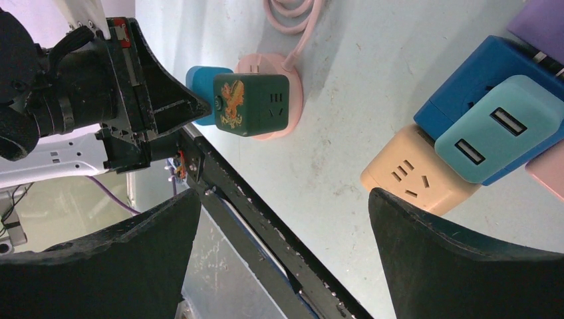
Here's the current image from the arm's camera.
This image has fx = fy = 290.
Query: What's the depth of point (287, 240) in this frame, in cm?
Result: 39.8
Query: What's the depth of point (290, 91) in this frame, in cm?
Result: 31.0
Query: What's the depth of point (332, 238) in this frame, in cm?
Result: 33.5
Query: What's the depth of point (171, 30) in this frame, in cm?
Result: 51.1
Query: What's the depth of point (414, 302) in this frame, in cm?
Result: 9.7
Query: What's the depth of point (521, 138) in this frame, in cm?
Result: 12.6
